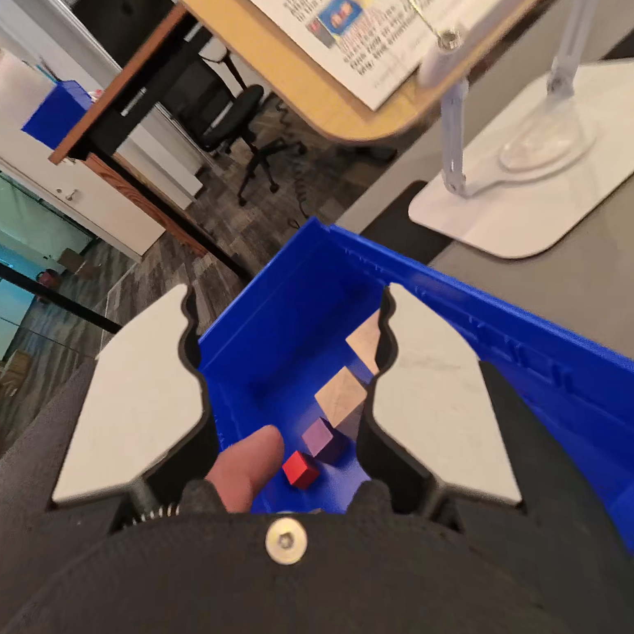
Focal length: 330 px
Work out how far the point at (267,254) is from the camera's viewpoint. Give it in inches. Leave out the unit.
79.9

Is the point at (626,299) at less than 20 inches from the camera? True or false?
True.

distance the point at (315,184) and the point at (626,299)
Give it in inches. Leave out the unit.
83.0

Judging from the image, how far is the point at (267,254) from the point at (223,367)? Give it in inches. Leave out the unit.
68.7

